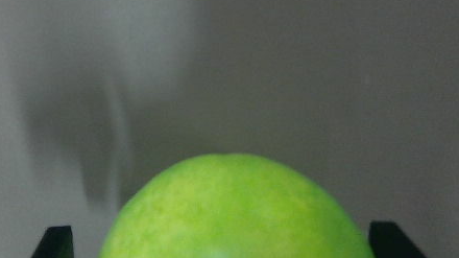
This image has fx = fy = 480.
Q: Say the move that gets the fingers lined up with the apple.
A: 0 millimetres to the right; 17 millimetres up
